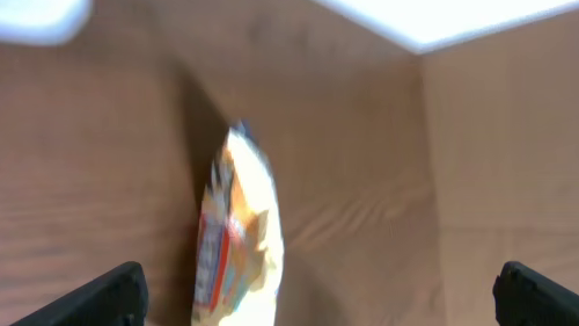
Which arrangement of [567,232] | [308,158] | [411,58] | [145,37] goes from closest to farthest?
[145,37] < [308,158] < [567,232] < [411,58]

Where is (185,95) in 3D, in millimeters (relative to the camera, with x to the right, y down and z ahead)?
(-97, -64, 363)

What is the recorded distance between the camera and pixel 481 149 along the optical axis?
30.88 inches

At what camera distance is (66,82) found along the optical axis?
28.5cm

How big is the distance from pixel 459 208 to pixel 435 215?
0.185 feet

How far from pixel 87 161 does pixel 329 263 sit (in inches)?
13.23

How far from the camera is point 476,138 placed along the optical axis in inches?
31.07

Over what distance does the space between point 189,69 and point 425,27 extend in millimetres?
527

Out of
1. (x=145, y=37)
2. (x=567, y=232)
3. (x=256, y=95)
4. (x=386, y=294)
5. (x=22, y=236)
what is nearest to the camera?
(x=22, y=236)

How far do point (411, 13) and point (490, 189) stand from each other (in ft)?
1.344

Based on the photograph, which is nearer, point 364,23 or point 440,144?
point 364,23

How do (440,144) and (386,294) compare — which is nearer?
(386,294)

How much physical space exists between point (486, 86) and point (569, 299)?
32.21 inches

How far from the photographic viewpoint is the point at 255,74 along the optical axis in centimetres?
43.7

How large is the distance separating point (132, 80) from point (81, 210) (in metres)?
0.112

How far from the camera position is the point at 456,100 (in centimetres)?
81.6

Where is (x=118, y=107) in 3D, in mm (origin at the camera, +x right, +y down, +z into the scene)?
(-138, -45, 313)

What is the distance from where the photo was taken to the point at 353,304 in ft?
1.828

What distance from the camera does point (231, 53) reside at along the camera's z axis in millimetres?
411

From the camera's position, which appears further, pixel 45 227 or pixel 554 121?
pixel 554 121

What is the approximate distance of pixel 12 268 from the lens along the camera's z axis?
0.833 feet

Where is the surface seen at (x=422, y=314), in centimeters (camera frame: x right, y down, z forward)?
(26.7, 30.5, 74.6)

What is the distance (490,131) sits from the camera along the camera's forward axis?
30.35 inches
